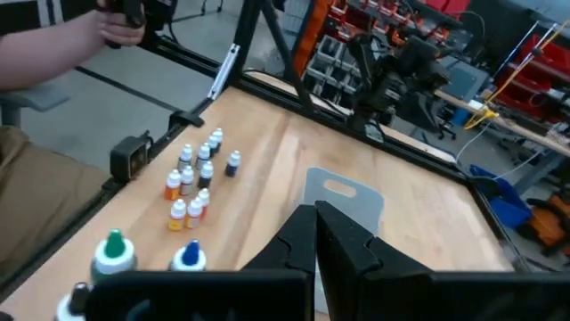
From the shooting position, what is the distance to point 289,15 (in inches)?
101.15

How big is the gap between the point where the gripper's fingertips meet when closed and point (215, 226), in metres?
0.33

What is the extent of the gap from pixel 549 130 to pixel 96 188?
319.7cm

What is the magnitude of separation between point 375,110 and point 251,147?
361mm

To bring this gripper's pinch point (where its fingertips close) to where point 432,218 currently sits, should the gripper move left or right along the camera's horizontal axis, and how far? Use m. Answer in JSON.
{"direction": "right", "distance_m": 0.307}

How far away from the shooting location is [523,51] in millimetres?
3700

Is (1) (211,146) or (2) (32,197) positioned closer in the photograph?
(1) (211,146)

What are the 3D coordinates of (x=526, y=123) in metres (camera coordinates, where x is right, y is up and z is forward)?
(1.940, 0.319, 2.310)

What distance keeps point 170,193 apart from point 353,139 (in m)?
0.52

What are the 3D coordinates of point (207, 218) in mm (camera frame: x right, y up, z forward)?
(-112, -79, 412)

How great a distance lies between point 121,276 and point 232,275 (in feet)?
0.04

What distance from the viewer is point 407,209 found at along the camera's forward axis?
0.62 m

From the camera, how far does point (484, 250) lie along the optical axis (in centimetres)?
59.9

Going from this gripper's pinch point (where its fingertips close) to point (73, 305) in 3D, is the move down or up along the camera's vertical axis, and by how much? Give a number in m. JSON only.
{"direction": "down", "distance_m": 0.078}

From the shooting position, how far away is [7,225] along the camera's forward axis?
1.712 feet

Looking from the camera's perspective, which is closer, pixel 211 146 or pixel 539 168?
pixel 211 146

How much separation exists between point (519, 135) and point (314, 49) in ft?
5.71

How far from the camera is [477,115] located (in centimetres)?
219.2

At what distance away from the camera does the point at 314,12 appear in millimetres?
2373

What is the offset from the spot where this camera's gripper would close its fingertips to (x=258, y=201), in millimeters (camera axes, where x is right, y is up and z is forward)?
(-56, -44, 368)

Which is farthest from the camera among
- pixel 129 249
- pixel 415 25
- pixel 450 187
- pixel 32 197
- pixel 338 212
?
pixel 415 25

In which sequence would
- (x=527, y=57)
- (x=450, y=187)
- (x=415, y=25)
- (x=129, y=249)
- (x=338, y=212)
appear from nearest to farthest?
(x=338, y=212) → (x=129, y=249) → (x=450, y=187) → (x=415, y=25) → (x=527, y=57)

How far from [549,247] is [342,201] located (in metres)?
2.83

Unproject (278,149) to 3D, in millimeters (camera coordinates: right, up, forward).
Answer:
(-17, 29, 618)

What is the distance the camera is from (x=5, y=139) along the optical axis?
0.62 meters

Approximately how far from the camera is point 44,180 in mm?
586
